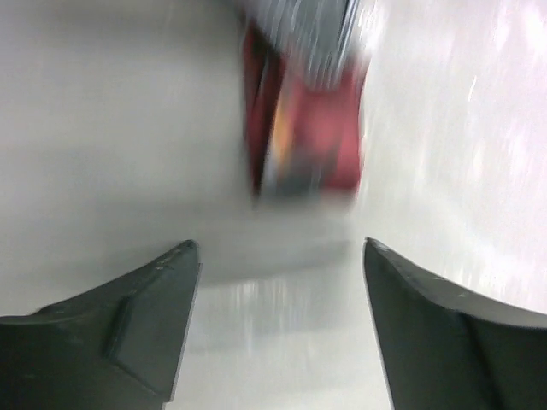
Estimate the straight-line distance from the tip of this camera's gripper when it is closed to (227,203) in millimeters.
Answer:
31

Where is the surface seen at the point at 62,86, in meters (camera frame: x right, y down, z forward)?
(-0.085, -0.047, 0.131)

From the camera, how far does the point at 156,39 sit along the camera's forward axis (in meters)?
0.132

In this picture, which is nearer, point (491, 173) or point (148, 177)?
point (148, 177)

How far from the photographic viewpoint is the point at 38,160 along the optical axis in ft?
0.445

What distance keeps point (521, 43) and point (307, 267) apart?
0.147 m

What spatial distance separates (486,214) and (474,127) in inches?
1.83

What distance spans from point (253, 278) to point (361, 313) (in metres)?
0.061

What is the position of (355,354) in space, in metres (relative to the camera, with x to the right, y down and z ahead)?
(0.043, 0.081, 0.181)

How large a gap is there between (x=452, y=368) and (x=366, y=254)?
2.96 inches

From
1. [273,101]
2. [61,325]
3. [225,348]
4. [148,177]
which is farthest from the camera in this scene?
[225,348]

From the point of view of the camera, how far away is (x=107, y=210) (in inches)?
5.68

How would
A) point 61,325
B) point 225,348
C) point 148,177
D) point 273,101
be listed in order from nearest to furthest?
1. point 61,325
2. point 273,101
3. point 148,177
4. point 225,348

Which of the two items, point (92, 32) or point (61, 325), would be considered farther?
point (92, 32)

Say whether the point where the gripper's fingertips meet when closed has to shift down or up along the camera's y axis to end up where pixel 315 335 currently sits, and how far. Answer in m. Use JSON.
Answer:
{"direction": "down", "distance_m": 0.049}

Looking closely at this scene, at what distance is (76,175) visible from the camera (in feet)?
0.456

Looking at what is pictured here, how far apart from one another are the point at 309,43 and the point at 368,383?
0.579ft

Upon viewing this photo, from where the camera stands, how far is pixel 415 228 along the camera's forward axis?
0.169m

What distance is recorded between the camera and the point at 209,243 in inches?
6.08

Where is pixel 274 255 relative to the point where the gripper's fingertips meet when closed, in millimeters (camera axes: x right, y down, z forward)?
(-2, 5, 11)

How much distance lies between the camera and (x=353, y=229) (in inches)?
6.45

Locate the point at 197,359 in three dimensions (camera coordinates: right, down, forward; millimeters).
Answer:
(-40, 77, 167)

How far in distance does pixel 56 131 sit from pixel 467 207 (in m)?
0.194

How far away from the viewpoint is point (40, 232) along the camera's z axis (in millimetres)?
142

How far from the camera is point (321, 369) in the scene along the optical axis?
7.07 inches

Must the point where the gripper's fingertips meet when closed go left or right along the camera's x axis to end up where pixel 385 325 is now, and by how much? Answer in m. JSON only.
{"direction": "right", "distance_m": 0.037}

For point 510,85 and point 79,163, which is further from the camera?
point 510,85
